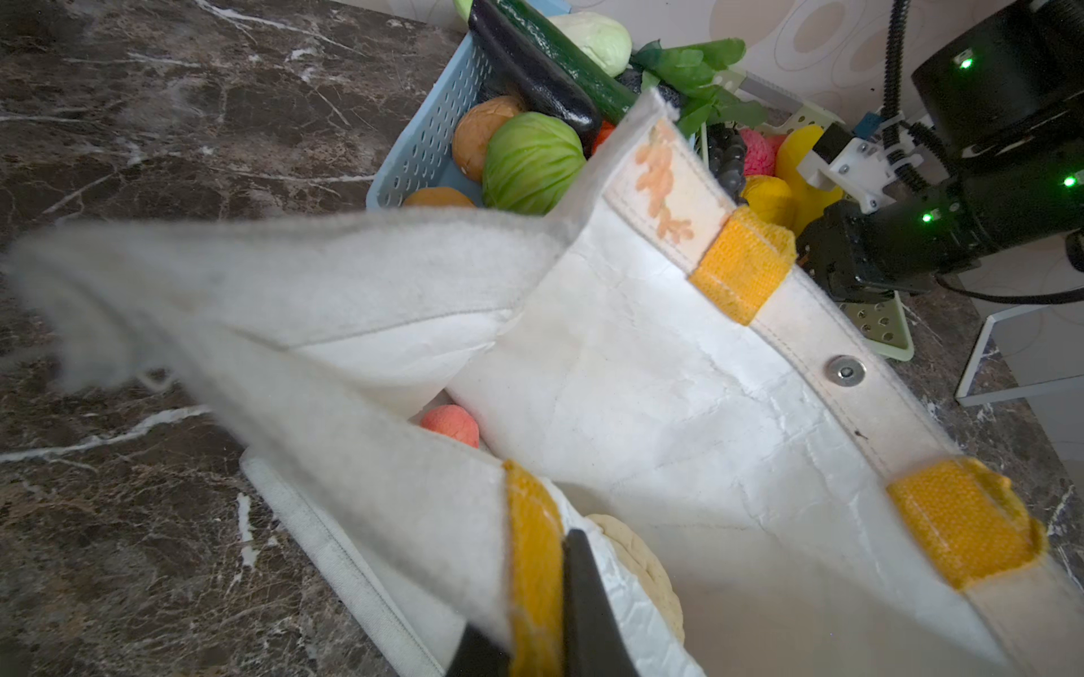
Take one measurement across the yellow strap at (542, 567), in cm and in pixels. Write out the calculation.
Real span ≈ 1.0 cm
Edges: (512, 569), (562, 567)
Span in the image = √((562 − 512)² + (569 − 567)²) = 50 px
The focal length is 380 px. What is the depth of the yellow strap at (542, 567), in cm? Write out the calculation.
Depth = focal length × real span ÷ span in the image = 380 × 1.0 ÷ 50 = 7.6 cm
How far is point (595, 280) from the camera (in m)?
0.169
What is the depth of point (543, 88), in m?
0.306
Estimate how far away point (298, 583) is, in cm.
22.3
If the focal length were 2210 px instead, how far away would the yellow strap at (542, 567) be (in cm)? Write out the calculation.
Depth = focal length × real span ÷ span in the image = 2210 × 1.0 ÷ 50 = 44.2 cm
